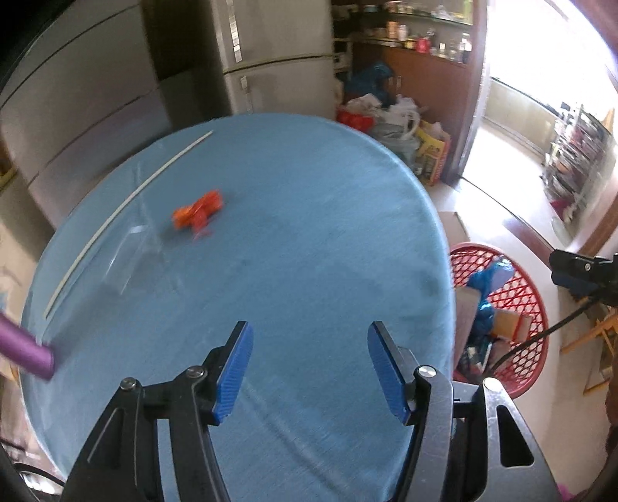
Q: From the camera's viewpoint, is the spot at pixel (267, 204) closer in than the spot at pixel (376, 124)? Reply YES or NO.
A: YES
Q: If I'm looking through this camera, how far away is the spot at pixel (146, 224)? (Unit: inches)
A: Close to 12.6 inches.
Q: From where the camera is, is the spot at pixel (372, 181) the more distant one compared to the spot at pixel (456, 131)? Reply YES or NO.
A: NO
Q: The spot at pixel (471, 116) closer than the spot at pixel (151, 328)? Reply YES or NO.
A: NO
